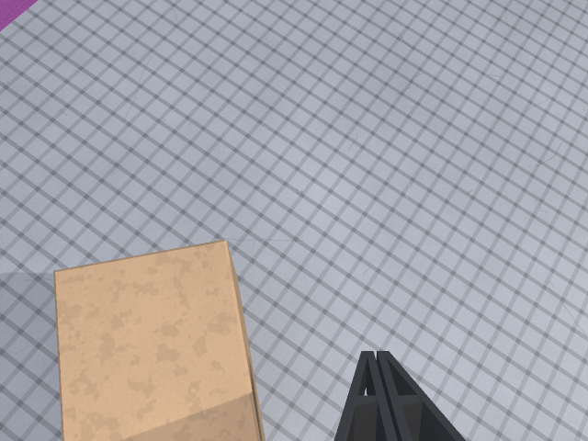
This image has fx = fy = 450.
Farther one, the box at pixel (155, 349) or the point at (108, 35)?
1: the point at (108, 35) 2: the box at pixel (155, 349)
1
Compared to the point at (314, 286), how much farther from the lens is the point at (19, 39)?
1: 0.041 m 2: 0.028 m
2
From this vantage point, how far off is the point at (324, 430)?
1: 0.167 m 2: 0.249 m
1
